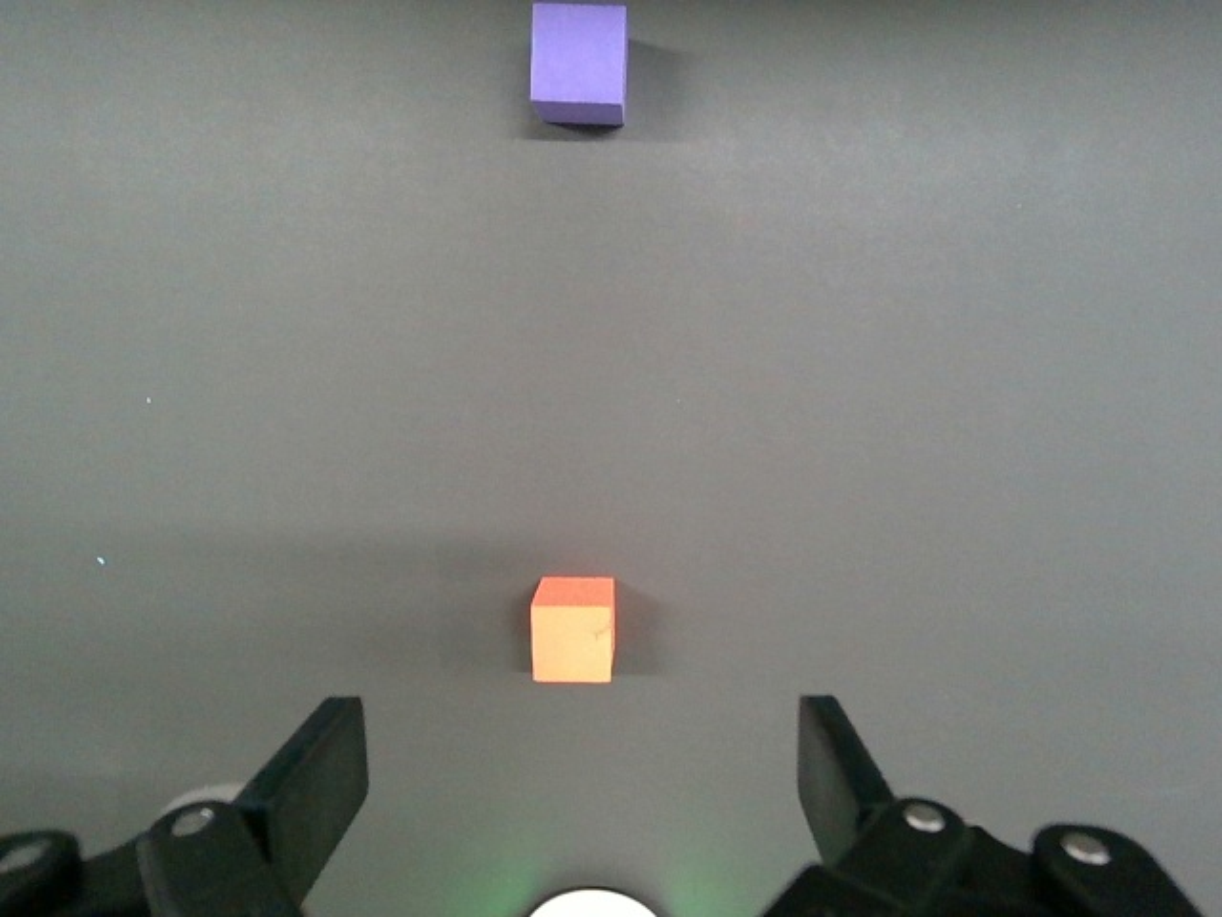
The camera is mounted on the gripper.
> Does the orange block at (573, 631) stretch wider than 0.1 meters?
No
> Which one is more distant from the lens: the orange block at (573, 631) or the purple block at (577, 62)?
orange block
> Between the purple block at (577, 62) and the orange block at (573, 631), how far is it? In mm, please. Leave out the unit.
397
